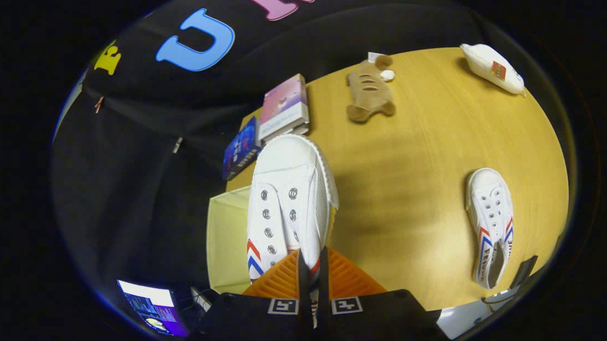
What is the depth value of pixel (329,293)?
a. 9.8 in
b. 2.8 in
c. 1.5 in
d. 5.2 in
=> b.
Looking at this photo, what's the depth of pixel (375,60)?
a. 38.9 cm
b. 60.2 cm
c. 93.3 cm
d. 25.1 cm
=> a.
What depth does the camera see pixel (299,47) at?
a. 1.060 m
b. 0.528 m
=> b.
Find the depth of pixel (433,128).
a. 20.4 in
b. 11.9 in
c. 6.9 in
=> b.
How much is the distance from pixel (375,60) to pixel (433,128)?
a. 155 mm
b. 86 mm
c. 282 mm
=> c.
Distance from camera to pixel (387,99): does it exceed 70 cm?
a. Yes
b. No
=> b.
